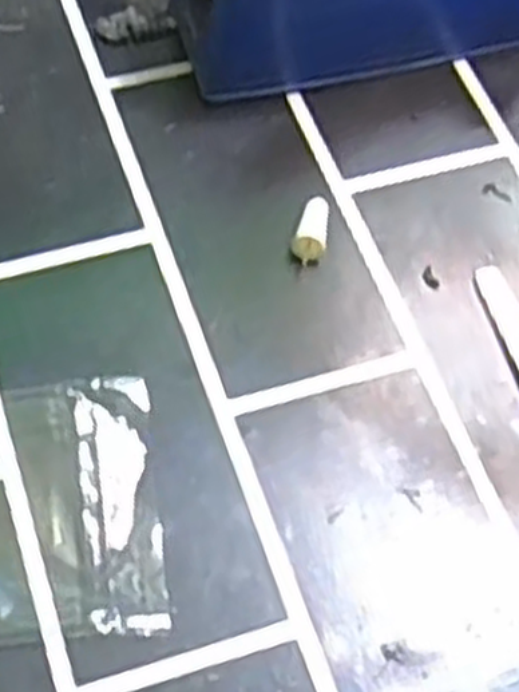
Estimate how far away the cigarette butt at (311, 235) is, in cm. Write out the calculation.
Opposite edges: (322, 197), (302, 266)
Actual size: about 2.6 cm
Apparent size = sqrt((322 - 302)^2 + (266 - 197)^2) = 72 px
Focal length: about 1030 px
Distance = focal length * actual size / apparent size = 1030 * 2.6 / 72 = 37.2 cm
